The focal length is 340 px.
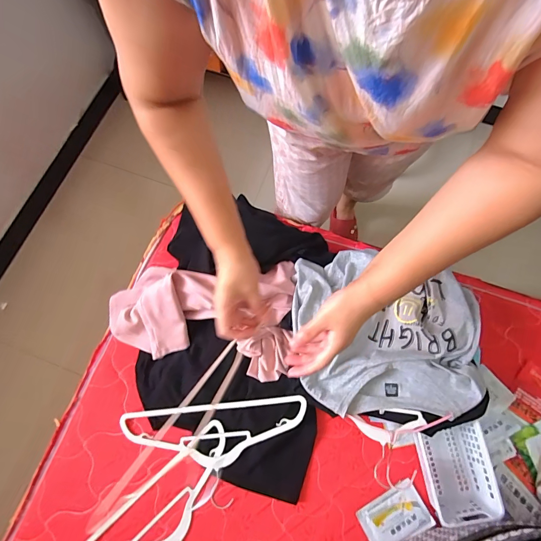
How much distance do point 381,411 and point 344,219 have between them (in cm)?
75.2

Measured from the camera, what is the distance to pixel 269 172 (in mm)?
1368

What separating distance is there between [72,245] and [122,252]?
194 mm

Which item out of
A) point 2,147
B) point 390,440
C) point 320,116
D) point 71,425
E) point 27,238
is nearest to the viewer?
point 320,116

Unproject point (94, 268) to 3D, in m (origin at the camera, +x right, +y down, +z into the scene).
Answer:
(-0.756, -0.008, 1.444)

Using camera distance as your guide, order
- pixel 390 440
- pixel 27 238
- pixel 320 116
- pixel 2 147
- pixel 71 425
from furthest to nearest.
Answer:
pixel 27 238, pixel 2 147, pixel 71 425, pixel 390 440, pixel 320 116

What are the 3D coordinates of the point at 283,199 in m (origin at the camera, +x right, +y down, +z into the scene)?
(0.035, -0.192, 0.906)

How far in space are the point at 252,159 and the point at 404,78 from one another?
1.141 m

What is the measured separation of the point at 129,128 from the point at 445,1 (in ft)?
5.022

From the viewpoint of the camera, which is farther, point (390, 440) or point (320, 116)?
point (390, 440)

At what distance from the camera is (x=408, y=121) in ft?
0.985

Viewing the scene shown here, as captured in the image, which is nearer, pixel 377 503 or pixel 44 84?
pixel 377 503

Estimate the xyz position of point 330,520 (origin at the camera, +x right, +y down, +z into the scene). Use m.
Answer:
(0.123, 0.516, 0.694)

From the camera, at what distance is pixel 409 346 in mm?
729

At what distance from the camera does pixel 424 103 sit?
274 millimetres

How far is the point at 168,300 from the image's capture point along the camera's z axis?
715 mm

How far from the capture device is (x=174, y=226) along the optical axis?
878mm

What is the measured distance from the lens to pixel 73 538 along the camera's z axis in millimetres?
674

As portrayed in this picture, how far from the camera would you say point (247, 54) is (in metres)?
0.302

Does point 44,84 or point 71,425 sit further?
point 44,84

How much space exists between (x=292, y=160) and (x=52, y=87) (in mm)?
1068

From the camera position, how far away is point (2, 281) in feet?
4.041

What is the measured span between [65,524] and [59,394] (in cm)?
81.0
